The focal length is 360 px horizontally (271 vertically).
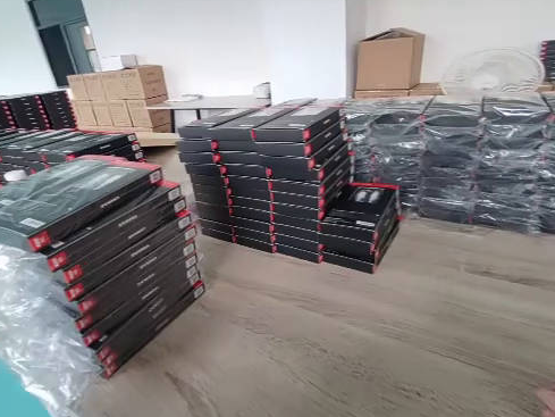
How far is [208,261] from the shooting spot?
64.7 centimetres

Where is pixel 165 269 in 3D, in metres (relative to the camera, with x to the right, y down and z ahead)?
(-0.139, 0.100, 0.452)

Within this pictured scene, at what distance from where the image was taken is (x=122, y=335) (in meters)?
0.417

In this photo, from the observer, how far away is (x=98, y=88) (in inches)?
133.45

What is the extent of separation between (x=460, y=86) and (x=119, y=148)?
56.97 inches

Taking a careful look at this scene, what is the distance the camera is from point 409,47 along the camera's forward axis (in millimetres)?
2097

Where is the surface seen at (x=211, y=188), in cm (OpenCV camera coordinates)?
(-11.7, -4.6, 62.7)

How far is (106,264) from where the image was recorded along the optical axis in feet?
1.171

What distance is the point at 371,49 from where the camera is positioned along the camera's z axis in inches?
84.54

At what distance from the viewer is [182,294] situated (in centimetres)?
51.2

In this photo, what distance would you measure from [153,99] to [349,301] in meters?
3.562

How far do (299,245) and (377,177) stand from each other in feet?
0.812

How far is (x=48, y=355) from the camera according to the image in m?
0.345

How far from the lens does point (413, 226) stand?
72.7 centimetres

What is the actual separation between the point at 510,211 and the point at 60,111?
6.699 ft

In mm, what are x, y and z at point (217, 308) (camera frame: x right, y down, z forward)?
(-87, 179, 533)
